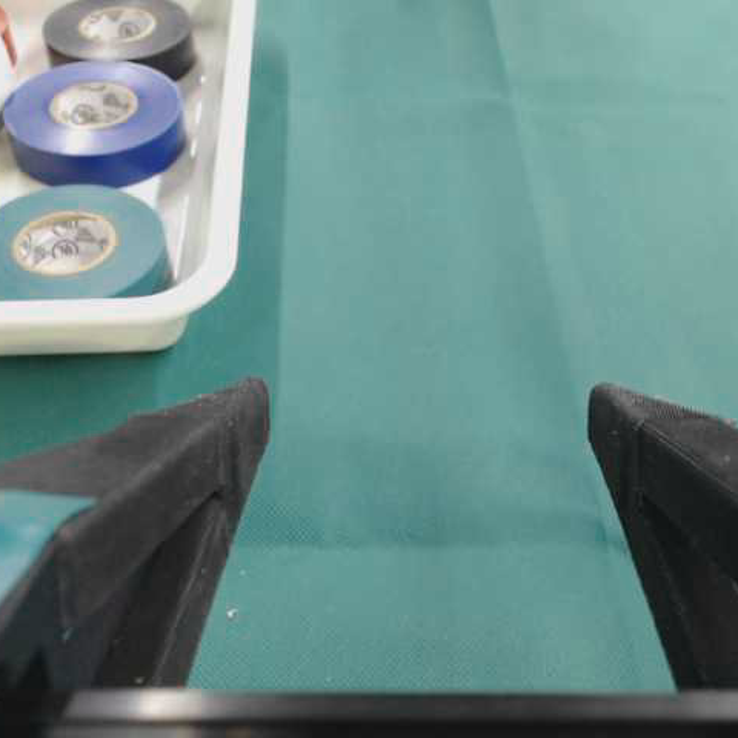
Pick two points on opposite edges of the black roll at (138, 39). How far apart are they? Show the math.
True size ≈ 6.8 cm
Endpoints: (45, 39), (192, 39)
Size in the image = 192 - 45 = 147 px
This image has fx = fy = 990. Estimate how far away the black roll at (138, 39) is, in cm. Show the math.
Distance = focal length × true size / size in the image = 990 × 6.8 / 147 = 45.8 cm
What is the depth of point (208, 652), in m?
0.28
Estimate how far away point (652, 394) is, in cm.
35.9
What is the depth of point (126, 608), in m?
0.13
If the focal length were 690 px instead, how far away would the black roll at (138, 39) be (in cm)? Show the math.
Distance = focal length × true size / size in the image = 690 × 6.8 / 147 = 31.9 cm
